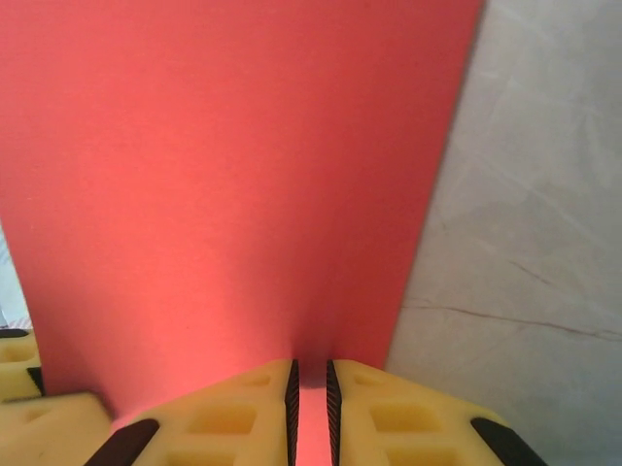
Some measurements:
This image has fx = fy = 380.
Straight-line range from the fingertips to the red sheet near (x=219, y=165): 5.5 cm.
